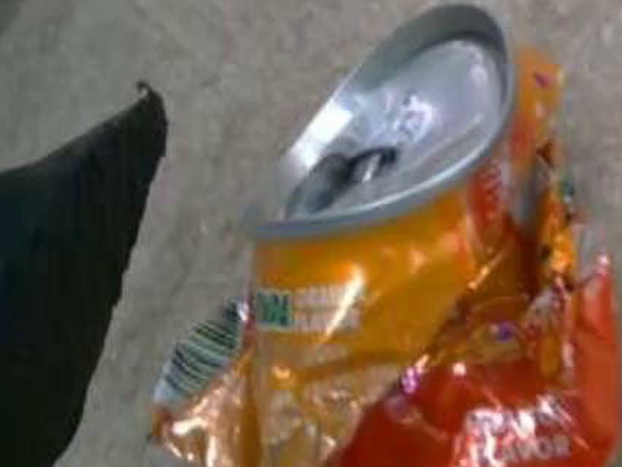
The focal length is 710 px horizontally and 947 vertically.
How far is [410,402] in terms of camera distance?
0.129 meters

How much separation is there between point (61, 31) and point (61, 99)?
0.019 meters

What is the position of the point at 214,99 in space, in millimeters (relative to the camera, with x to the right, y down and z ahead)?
(-26, -28, 194)

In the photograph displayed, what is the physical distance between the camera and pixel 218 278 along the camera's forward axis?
0.176 m

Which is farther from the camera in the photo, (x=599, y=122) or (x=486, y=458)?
(x=599, y=122)

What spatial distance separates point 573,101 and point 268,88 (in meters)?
0.080

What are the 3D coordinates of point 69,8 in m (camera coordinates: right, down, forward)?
(-0.075, -0.053, 0.224)

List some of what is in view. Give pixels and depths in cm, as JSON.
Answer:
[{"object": "crushed orange can", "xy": [427, 282], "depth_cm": 12.4}]

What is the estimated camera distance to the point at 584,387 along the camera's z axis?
12.7 cm

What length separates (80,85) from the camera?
21.3 cm

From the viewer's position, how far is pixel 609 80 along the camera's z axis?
0.504ft

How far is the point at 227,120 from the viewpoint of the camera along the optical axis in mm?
191

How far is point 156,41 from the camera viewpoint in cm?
20.8

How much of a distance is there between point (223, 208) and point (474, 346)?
78 mm

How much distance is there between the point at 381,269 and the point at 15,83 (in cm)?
14.6

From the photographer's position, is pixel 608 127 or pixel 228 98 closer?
pixel 608 127

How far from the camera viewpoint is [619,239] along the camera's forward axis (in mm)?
143
